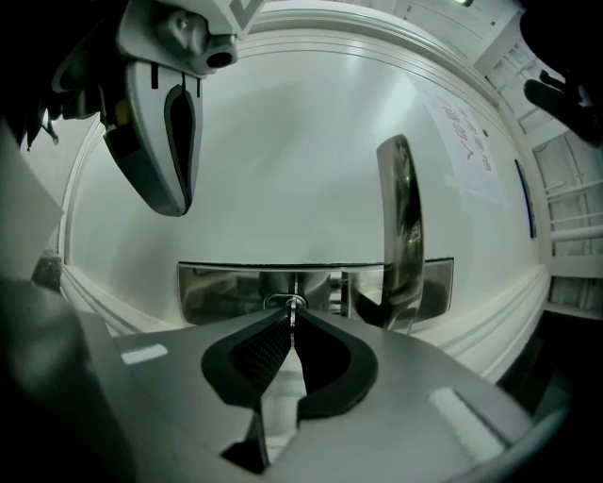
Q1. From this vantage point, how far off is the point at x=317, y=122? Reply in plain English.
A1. Looks like 14.9 cm.

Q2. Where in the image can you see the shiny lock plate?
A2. x=227, y=288

